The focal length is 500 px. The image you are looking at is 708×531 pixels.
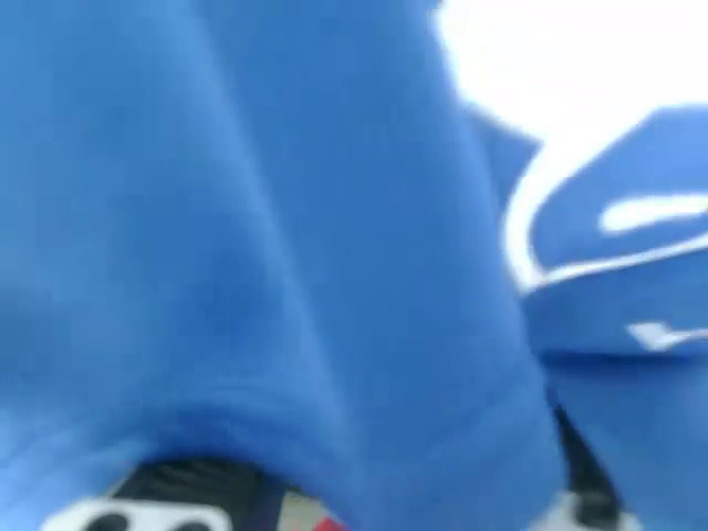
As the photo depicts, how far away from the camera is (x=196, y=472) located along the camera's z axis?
87mm
